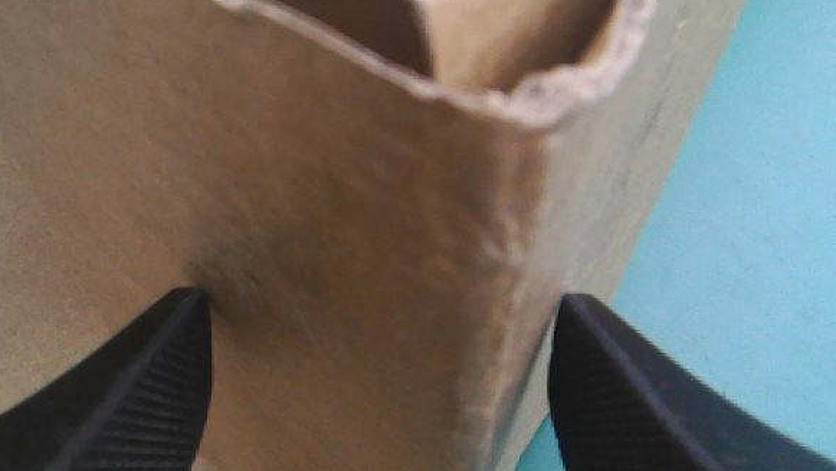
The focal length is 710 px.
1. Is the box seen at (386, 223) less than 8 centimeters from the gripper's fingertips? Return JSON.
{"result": true}
